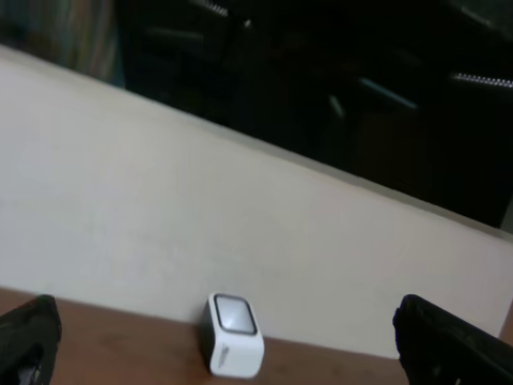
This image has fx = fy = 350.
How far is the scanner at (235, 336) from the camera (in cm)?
57.1
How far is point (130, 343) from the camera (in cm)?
54.2
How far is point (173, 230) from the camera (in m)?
0.639
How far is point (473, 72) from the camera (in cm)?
84.3
